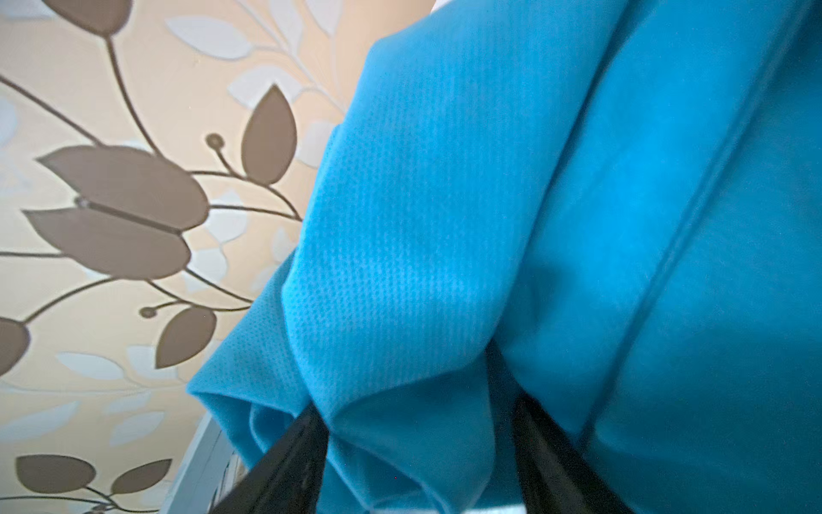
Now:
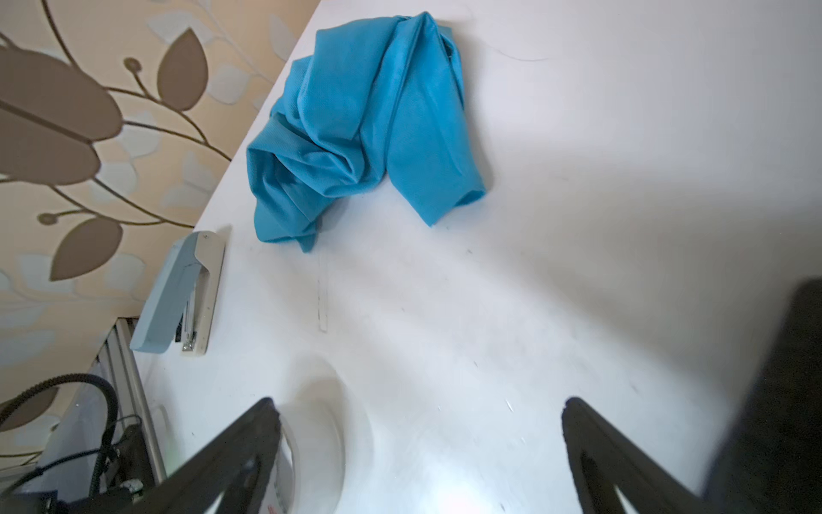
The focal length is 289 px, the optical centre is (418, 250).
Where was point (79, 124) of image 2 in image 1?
[167, 216]
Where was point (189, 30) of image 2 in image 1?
[274, 87]
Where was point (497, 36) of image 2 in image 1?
out of view
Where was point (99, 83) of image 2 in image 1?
[182, 168]
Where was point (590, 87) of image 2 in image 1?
out of view
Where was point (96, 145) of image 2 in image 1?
[186, 235]
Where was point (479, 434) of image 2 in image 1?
out of view
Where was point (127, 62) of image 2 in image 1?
[209, 139]
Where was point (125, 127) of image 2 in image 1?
[211, 212]
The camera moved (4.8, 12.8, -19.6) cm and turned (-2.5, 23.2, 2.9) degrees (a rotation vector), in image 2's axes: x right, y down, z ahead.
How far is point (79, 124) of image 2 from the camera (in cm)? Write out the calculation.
In image 1: (167, 216)
Lens distortion: small, but non-square pixels can throw off triangulation
Depth by eye ≈ 39.3 cm
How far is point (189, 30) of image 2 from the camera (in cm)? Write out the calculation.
In image 1: (274, 87)
Lens distortion: small, but non-square pixels can throw off triangulation
Depth by eye ≈ 42.8 cm
